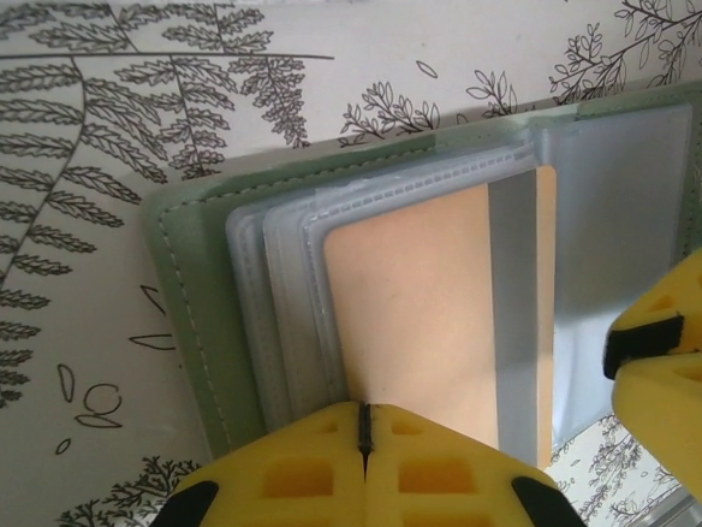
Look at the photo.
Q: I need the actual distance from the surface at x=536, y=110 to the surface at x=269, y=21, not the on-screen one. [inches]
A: 2.6
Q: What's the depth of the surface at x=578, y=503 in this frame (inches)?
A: 6.9
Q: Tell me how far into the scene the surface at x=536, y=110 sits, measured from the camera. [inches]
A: 4.4
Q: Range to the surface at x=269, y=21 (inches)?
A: 3.0
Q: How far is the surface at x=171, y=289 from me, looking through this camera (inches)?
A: 3.1
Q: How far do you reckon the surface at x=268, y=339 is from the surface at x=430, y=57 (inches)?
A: 2.5
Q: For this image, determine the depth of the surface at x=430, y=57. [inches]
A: 3.6
